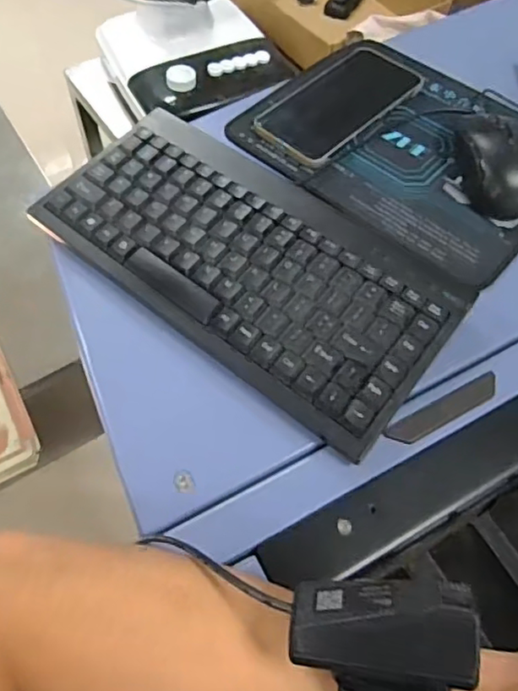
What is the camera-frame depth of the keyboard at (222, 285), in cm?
42.9
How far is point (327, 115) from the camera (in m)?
0.527
